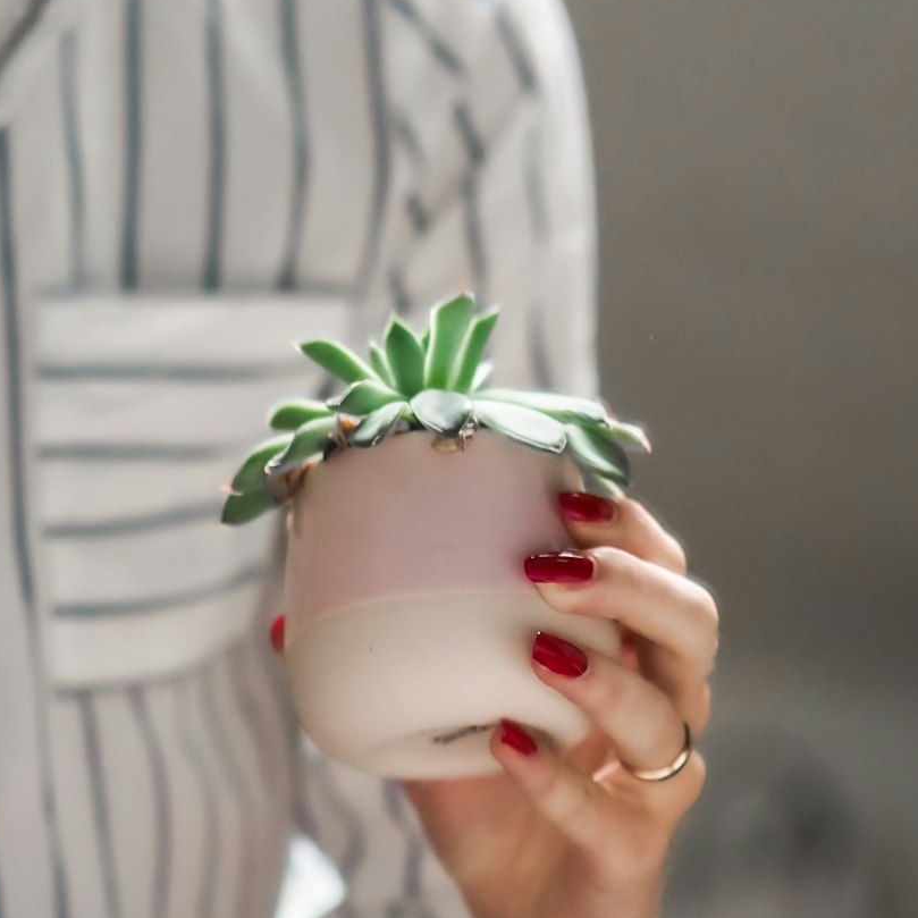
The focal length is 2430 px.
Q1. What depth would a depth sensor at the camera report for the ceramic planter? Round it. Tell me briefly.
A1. It's 57 cm away.

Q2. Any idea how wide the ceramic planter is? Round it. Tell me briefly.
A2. I'd estimate 8 cm.

